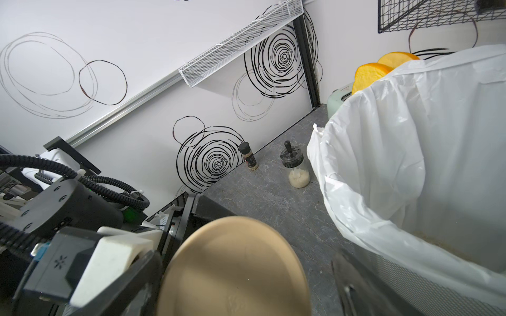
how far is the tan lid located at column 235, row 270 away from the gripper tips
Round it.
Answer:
1 centimetre
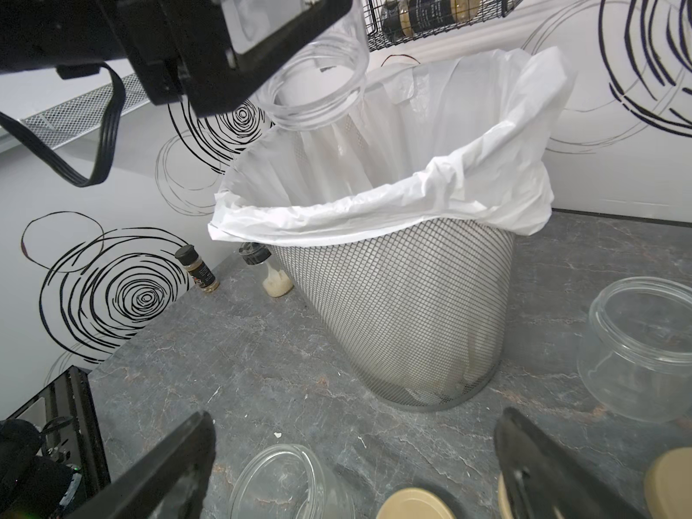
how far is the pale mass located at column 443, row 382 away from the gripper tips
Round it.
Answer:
24 centimetres
